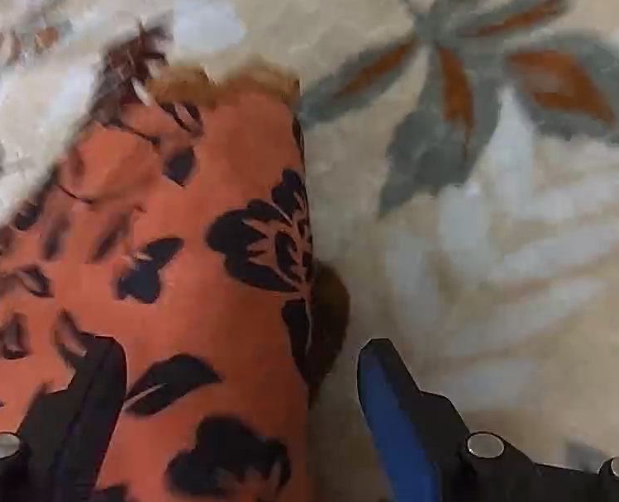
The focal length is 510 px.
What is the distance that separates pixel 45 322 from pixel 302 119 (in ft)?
0.431

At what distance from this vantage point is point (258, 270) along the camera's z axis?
0.438 ft

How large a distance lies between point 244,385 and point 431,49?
16.0 centimetres

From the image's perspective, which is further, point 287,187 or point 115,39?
point 115,39

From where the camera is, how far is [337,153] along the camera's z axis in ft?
0.649

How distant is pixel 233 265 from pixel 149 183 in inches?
1.77

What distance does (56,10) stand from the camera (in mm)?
373

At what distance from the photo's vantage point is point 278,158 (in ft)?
0.529

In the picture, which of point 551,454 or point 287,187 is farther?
point 287,187

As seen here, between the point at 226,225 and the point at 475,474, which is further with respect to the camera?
the point at 226,225

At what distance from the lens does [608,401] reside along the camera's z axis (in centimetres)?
12.3

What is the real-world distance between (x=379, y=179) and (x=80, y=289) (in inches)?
4.40

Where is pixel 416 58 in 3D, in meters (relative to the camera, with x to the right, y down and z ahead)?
(0.047, -0.081, 0.203)

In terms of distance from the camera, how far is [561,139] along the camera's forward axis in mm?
164

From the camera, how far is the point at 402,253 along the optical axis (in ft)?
0.556

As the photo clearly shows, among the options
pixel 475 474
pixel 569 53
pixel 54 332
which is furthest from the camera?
pixel 569 53

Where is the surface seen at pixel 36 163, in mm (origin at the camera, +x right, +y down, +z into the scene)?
(-170, -54, 283)

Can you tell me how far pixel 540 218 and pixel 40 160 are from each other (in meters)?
0.278

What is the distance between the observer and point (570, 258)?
146 mm

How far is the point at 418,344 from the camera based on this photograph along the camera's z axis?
155 mm

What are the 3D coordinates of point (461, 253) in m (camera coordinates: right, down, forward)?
(0.050, 0.001, 0.162)

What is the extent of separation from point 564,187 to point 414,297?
6.4 cm

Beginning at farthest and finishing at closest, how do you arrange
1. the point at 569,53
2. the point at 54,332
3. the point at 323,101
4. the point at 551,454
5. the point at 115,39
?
the point at 115,39, the point at 323,101, the point at 569,53, the point at 54,332, the point at 551,454
